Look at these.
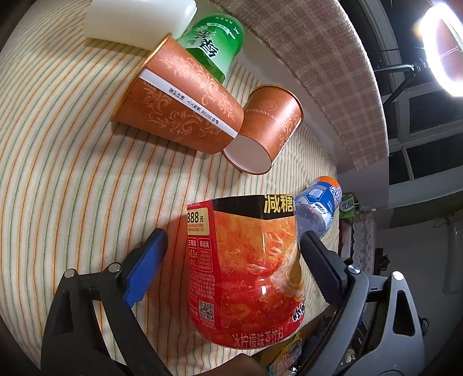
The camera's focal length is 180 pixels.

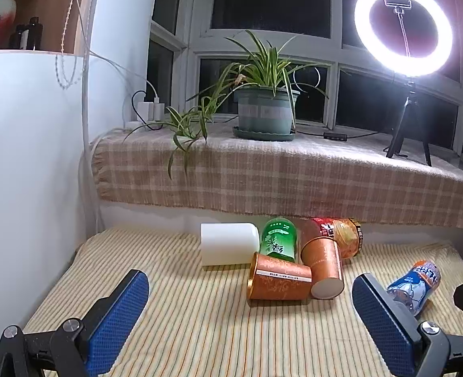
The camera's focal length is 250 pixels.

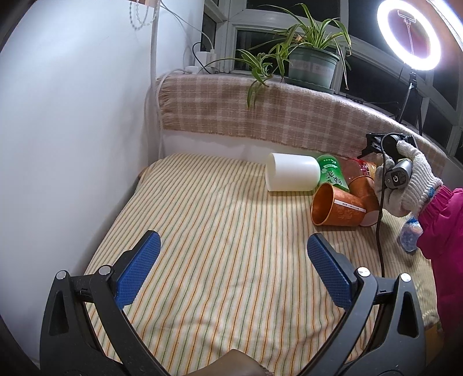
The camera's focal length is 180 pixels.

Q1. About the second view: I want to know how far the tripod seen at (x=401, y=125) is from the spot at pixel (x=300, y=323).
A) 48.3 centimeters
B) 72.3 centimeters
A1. A

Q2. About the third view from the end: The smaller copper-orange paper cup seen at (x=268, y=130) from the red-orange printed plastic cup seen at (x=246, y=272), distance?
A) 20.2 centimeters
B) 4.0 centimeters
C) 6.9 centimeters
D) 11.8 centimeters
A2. D

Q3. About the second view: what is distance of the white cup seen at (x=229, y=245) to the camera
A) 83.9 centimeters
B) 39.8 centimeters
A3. B

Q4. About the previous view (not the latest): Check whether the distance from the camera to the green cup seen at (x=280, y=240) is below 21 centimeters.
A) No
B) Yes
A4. A

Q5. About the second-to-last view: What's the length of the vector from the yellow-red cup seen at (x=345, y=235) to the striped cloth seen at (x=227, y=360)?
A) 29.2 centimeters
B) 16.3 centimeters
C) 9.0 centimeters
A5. A

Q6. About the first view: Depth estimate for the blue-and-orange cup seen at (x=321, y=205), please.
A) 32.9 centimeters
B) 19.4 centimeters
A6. B

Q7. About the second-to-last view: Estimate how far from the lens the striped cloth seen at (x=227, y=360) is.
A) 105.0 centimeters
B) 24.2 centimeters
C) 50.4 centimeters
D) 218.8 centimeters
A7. B

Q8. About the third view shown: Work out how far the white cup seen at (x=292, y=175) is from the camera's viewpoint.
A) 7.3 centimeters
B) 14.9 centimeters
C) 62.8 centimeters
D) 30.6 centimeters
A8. D

